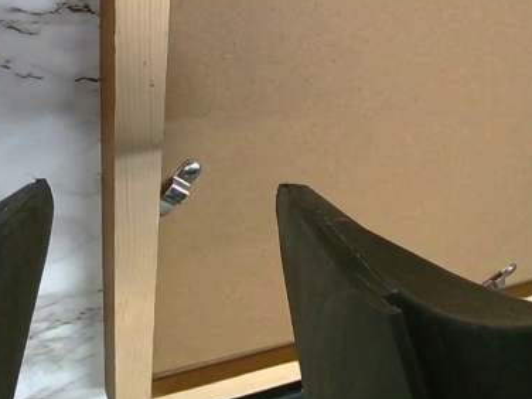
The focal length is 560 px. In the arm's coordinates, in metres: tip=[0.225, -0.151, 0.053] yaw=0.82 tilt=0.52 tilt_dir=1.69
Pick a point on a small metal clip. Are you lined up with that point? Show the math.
Small metal clip: at (177, 188)
Where the gripper would land: (147, 162)
Error right in the image ≈ 0.013 m
Error up in the image ≈ -0.020 m
Image right, in the arm's axes = (cos(yaw), sin(yaw)) = (cos(0.82), sin(0.82)) = (0.682, 0.731)
Image up, in the arm's axes = (-sin(yaw), cos(yaw)) = (-0.731, 0.682)
Move = error right × image right + error up × image up = 0.013 × (0.682, 0.731) + (-0.020) × (-0.731, 0.682) = (0.023, -0.004) m
Goal = tip + move = (0.225, -0.151) + (0.023, -0.004) = (0.248, -0.155) m
Distance to move = √(0.023² + (-0.004)²) = 0.023 m
Lined up (within 0.02 m)? 0.023 ≥ 0.02, so no
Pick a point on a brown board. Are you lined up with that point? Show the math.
Brown board: at (406, 19)
Where the gripper would land: (147, 162)
Error right in the image ≈ 0.099 m
Error up in the image ≈ 0.030 m
Image right, in the arm's axes = (cos(yaw), sin(yaw)) = (cos(0.82), sin(0.82)) = (0.682, 0.731)
Image up, in the arm's axes = (-sin(yaw), cos(yaw)) = (-0.731, 0.682)
Move = error right × image right + error up × image up = 0.099 × (0.682, 0.731) + 0.030 × (-0.731, 0.682) = (0.046, 0.093) m
Goal = tip + move = (0.225, -0.151) + (0.046, 0.093) = (0.271, -0.058) m
Distance to move = √(0.046² + 0.093²) = 0.104 m
Lined up (within 0.02 m)? 0.104 ≥ 0.02, so no
